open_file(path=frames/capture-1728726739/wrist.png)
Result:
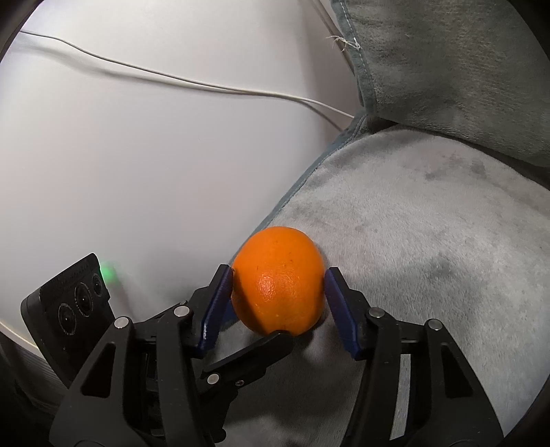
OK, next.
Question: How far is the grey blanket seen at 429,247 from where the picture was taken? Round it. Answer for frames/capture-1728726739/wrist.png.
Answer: 5in.

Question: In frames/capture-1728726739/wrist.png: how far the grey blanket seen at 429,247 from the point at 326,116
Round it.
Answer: 6in.

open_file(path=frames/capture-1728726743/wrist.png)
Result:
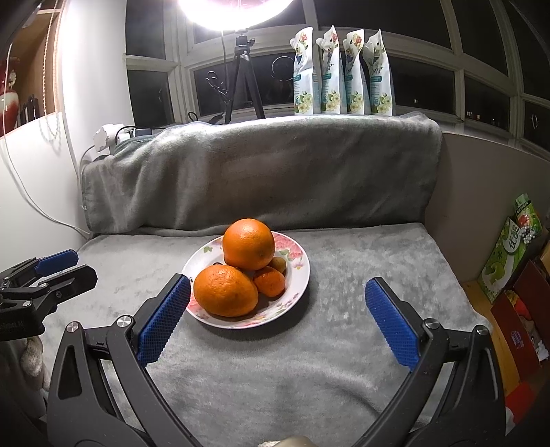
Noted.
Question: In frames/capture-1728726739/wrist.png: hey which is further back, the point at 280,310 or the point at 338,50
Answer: The point at 338,50.

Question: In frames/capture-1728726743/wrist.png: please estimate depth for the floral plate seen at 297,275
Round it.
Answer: 10in.

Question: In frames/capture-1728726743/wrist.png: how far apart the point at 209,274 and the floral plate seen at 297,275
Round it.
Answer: 4in.

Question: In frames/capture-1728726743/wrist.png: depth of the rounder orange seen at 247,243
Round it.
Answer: 9in.

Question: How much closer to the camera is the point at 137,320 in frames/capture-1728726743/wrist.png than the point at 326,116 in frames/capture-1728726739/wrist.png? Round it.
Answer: 5in.

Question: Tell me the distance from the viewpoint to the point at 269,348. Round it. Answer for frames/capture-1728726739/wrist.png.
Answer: 4in.

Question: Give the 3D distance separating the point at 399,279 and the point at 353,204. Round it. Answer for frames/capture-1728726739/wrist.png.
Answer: 3in.

